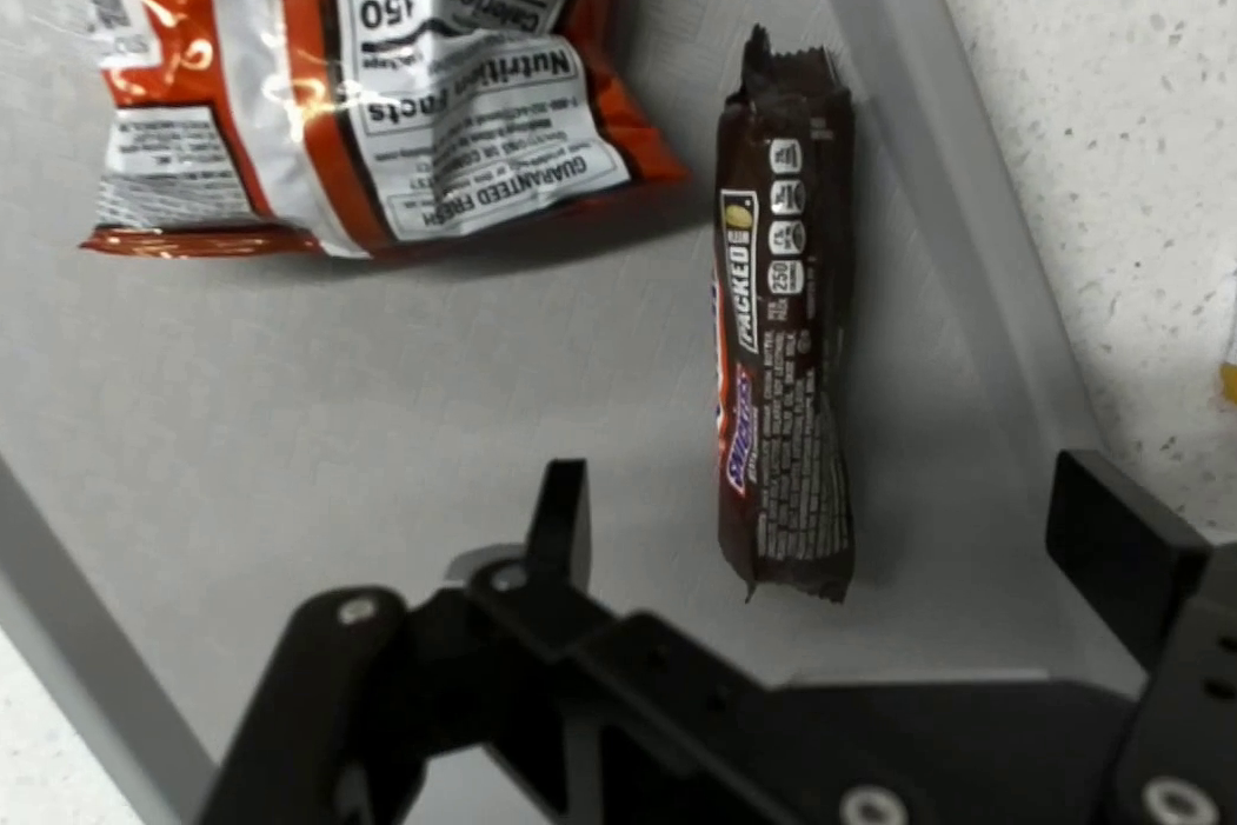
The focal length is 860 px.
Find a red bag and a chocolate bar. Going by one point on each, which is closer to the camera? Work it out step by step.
Red bag: at (368, 113), depth ≈ 16.2 cm
Chocolate bar: at (786, 354), depth ≈ 19.2 cm
Compare the depths: 16.2 < 19.2
Closer to the camera: red bag
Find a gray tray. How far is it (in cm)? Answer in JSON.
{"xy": [310, 448], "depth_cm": 24.5}
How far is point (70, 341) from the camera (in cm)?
24.3
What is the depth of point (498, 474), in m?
0.24
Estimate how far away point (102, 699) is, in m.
0.26
